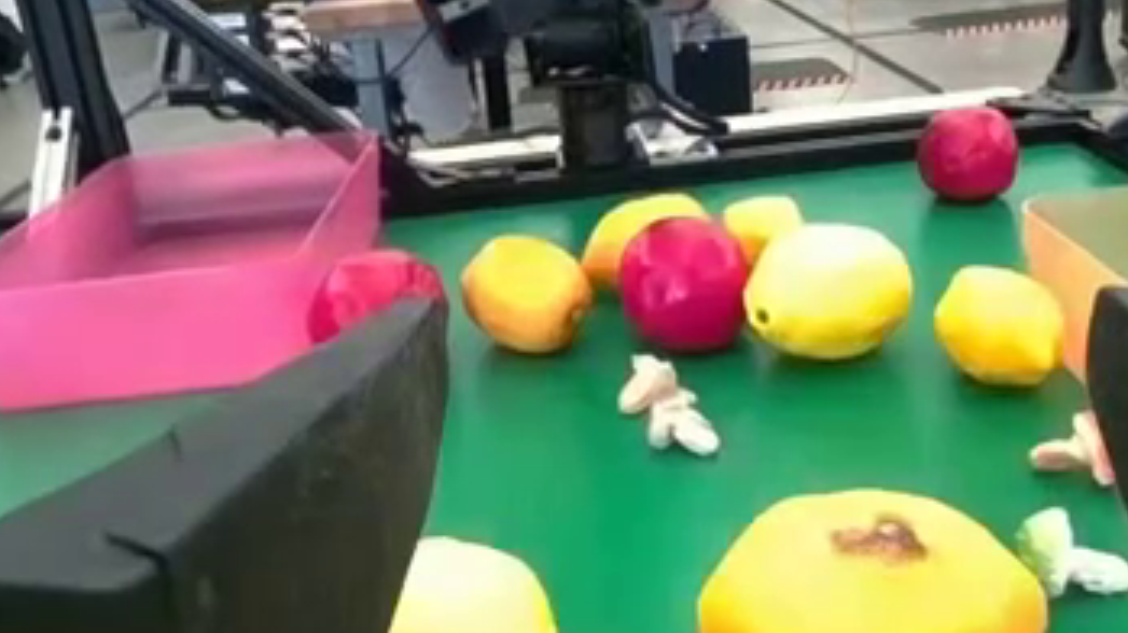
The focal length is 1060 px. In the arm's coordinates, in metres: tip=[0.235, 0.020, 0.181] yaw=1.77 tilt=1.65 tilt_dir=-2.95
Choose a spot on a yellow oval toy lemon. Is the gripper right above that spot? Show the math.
Yellow oval toy lemon: pixel (832, 282)
Going straight down, the gripper lands: below the image
Gap right in the image ≈ 0.064 m
Gap up in the image ≈ 0.357 m
Image right, in the arm's axes = (cos(yaw), sin(yaw)) = (cos(1.77), sin(1.77)) = (-0.198, 0.980)
Image up, in the arm's axes = (-sin(yaw), cos(yaw)) = (-0.980, -0.198)
Move = gap right × image right + gap up × image up = 0.064 × (-0.198, 0.980) + 0.357 × (-0.980, -0.198) = (-0.363, -0.008) m
Target = tip + move = (0.235, 0.020) + (-0.363, -0.008) = (-0.128, 0.012) m
Distance to move = √((-0.363)² + (-0.008)²) = 0.363 m
Lined up (within 0.02 m)? 0.363 ≥ 0.02, so no
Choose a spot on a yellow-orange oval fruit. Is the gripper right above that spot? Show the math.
Yellow-orange oval fruit: pixel (867, 599)
Going straight down, the gripper lands: below the image
Gap right in the image ≈ 0.036 m
Gap up in the image ≈ 0.129 m
Image right, in the arm's axes = (cos(yaw), sin(yaw)) = (cos(1.77), sin(1.77)) = (-0.198, 0.980)
Image up, in the arm's axes = (-sin(yaw), cos(yaw)) = (-0.980, -0.198)
Move = gap right × image right + gap up × image up = 0.036 × (-0.198, 0.980) + 0.129 × (-0.980, -0.198) = (-0.134, 0.010) m
Target = tip + move = (0.235, 0.020) + (-0.134, 0.010) = (0.101, 0.030) m
Distance to move = √((-0.134)² + 0.010²) = 0.134 m
Lined up (within 0.02 m)? 0.134 ≥ 0.02, so no
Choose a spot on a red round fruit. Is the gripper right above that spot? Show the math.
Red round fruit: pixel (683, 259)
Going straight down, the gripper lands: below the image
Gap right in the image ≈ -0.003 m
Gap up in the image ≈ 0.389 m
Image right, in the arm's axes = (cos(yaw), sin(yaw)) = (cos(1.77), sin(1.77)) = (-0.198, 0.980)
Image up, in the arm's axes = (-sin(yaw), cos(yaw)) = (-0.980, -0.198)
Move = gap right × image right + gap up × image up = -0.003 × (-0.198, 0.980) + 0.389 × (-0.980, -0.198) = (-0.381, -0.080) m
Target = tip + move = (0.235, 0.020) + (-0.381, -0.080) = (-0.146, -0.060) m
Distance to move = √((-0.381)² + (-0.080)²) = 0.389 m
Lined up (within 0.02 m)? 0.389 ≥ 0.02, so no
